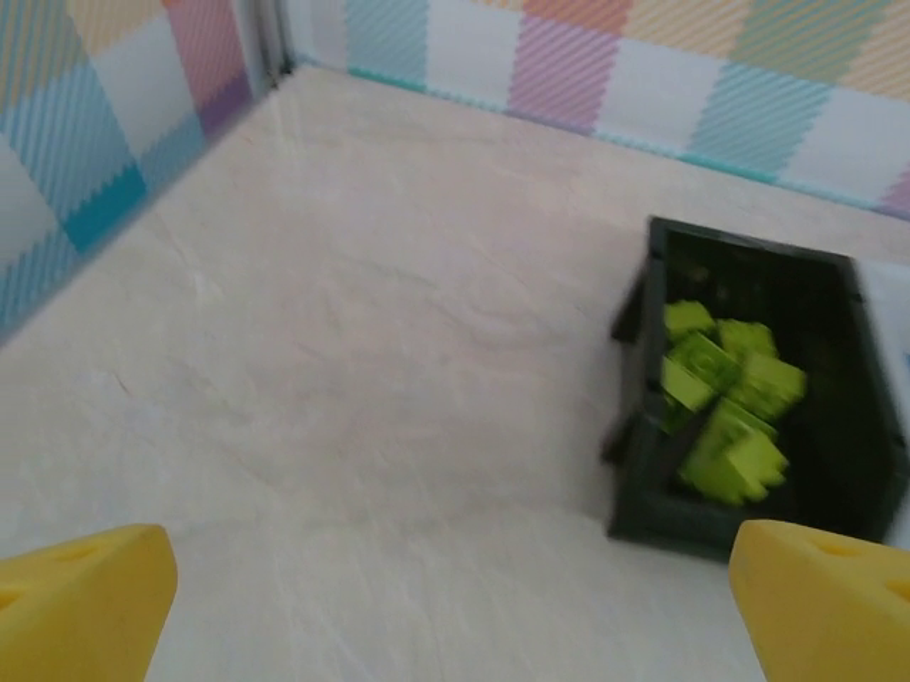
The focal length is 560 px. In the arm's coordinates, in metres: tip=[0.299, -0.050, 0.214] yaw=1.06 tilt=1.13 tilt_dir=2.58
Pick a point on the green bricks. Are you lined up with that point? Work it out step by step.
Green bricks: at (769, 385)
Where the gripper would land if lowered vertically: below the picture
Offset right in the picture ≈ 0.205 m
Offset up in the picture ≈ 0.149 m
Picture right, in the arm's axes = (cos(yaw), sin(yaw)) = (cos(1.06), sin(1.06)) = (0.489, 0.872)
Picture up, in the arm's axes = (-sin(yaw), cos(yaw)) = (-0.872, 0.489)
Move = offset right × picture right + offset up × picture up = 0.205 × (0.489, 0.872) + 0.149 × (-0.872, 0.489) = (-0.030, 0.252) m
New position = tip + move = (0.299, -0.050) + (-0.030, 0.252) = (0.269, 0.202) m
Length of the move = √((-0.030)² + 0.252²) = 0.254 m
Lined up (within 0.02 m)? 0.254 ≥ 0.02, so no
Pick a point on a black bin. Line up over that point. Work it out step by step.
Black bin: at (668, 519)
Where the gripper would land if lowered vertically: below the picture
Offset right in the picture ≈ 0.121 m
Offset up in the picture ≈ 0.067 m
Picture right, in the arm's axes = (cos(yaw), sin(yaw)) = (cos(1.06), sin(1.06)) = (0.489, 0.872)
Picture up, in the arm's axes = (-sin(yaw), cos(yaw)) = (-0.872, 0.489)
Move = offset right × picture right + offset up × picture up = 0.121 × (0.489, 0.872) + 0.067 × (-0.872, 0.489) = (0.001, 0.138) m
New position = tip + move = (0.299, -0.050) + (0.001, 0.138) = (0.300, 0.088) m
Length of the move = √(0.001² + 0.138²) = 0.138 m
Already lined up (within 0.02 m)? 0.138 ≥ 0.02, so no
